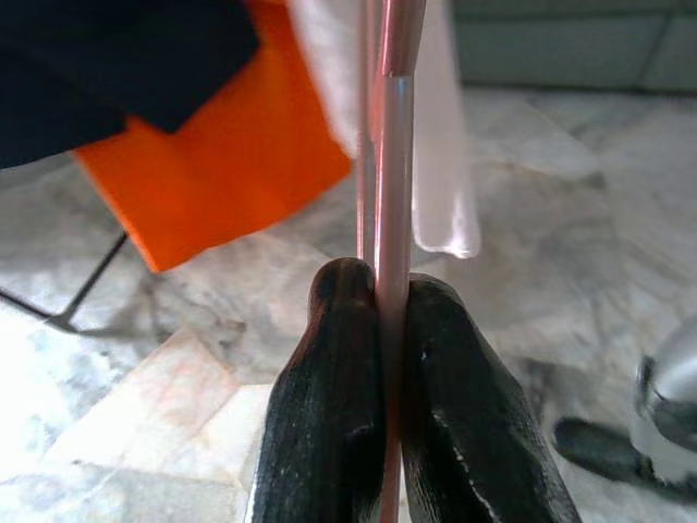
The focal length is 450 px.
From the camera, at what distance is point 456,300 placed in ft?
0.255

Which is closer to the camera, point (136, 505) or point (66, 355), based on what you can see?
point (136, 505)

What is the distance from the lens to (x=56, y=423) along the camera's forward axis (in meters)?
0.827

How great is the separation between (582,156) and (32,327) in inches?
49.69

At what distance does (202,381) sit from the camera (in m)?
0.812

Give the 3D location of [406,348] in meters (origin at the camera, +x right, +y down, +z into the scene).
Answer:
(0.009, 0.015, 0.073)

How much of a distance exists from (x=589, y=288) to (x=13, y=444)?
1112mm

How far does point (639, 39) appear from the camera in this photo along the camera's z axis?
2.905ft

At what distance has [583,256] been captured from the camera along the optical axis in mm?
841

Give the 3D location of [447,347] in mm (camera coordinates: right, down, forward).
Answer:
(14, 13, 65)

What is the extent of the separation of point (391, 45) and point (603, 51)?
1076 mm

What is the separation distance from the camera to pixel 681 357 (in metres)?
0.344

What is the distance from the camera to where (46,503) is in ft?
2.446

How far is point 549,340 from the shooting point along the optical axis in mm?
760

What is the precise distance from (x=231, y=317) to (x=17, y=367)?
1.550ft

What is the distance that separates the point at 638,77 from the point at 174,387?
1162mm

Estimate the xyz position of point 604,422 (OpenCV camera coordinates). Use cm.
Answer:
(38.2, 24.5, 66.2)

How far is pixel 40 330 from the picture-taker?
954mm

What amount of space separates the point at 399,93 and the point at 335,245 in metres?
0.842
